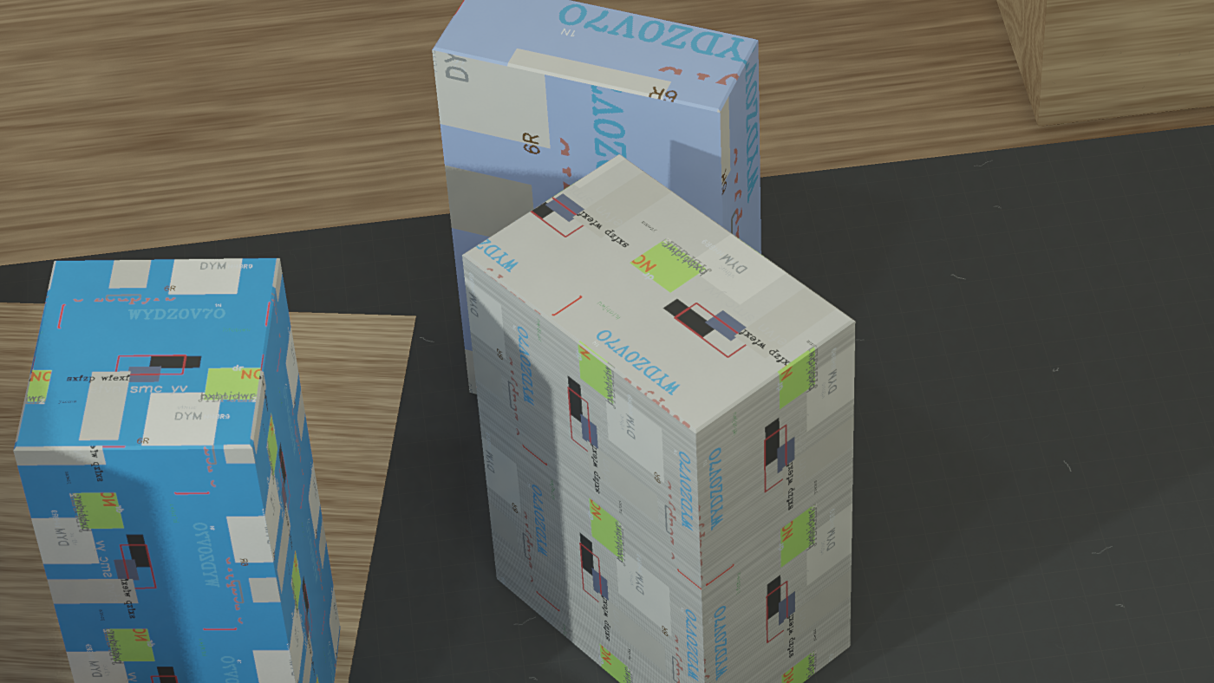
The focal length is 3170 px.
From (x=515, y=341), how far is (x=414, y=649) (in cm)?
14.2

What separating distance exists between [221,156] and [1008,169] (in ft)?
3.613

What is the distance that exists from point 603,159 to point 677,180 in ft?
0.086

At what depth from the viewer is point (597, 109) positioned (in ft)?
3.387

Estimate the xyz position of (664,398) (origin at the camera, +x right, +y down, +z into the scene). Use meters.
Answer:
(0.017, 0.017, 0.936)

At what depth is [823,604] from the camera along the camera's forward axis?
1.038 metres

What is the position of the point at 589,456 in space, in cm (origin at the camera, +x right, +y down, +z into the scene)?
(-0.6, 3.6, 98.9)

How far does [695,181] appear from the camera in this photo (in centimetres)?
103.9

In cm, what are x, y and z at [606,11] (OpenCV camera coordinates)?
(0.0, -10.9, 105.0)

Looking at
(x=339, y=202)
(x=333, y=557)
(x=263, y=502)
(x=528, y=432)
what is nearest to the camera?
(x=263, y=502)

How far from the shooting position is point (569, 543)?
1034 millimetres

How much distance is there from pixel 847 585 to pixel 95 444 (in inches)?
10.57

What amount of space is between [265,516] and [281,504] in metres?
0.030

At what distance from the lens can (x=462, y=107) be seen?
1.055 m

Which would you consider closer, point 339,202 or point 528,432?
point 528,432

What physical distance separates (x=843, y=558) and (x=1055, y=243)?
0.724 ft

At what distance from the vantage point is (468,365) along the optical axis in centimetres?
114.7

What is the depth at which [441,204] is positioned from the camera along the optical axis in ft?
7.207

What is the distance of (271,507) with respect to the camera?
0.936m

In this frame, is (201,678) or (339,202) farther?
(339,202)

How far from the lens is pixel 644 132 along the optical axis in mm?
1032

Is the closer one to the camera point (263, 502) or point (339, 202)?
point (263, 502)

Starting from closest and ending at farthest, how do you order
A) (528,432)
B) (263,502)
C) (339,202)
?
1. (263,502)
2. (528,432)
3. (339,202)
